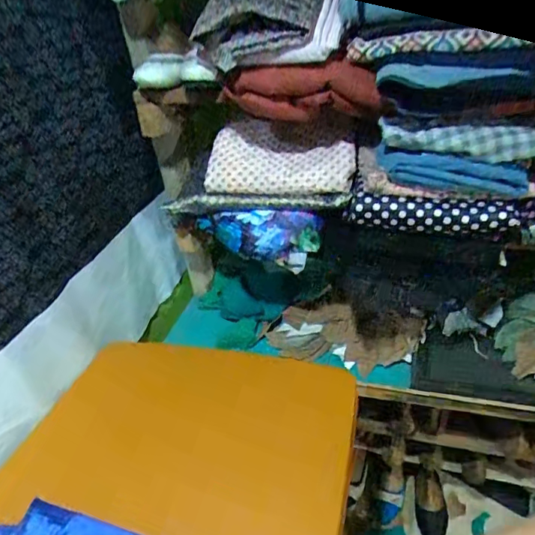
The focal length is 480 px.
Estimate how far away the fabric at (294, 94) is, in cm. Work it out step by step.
Opposite edges: (224, 97), (376, 84)
True size ≈ 22.8 cm
Apparent size = √((376 − 224)² + (97 − 84)²) = 153 px
Distance = focal length × true size ÷ apparent size = 480 × 22.8 ÷ 153 = 71.5 cm
